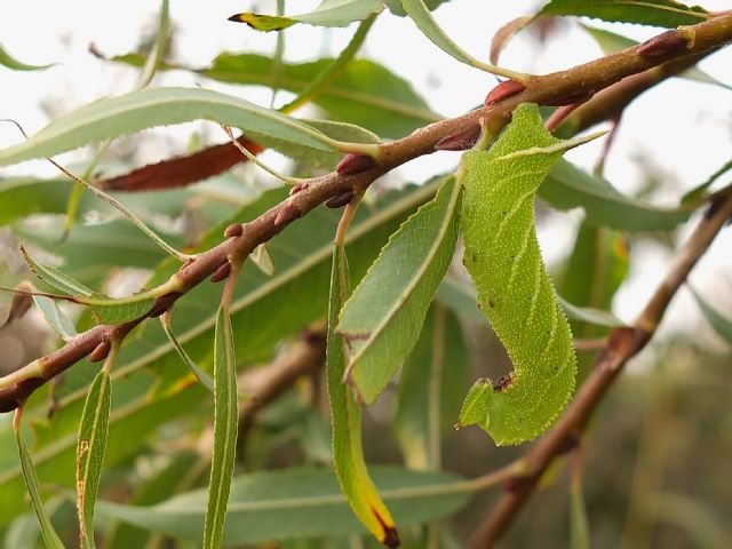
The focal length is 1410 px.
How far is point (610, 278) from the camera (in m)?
0.398
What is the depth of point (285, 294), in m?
0.326
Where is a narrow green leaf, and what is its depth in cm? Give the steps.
Location: (297, 503)
Endpoints: (102, 514), (472, 490)
Apparent size = sqrt((472 - 102)^2 + (514 - 490)^2) = 371 px
Physical size ≈ 9.2 cm
Depth = focal length * physical size / apparent size = 1410 * 9.2 / 371 = 35.0 cm
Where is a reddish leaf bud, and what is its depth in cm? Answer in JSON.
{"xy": [663, 45], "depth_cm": 23.0}
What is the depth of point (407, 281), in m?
0.227
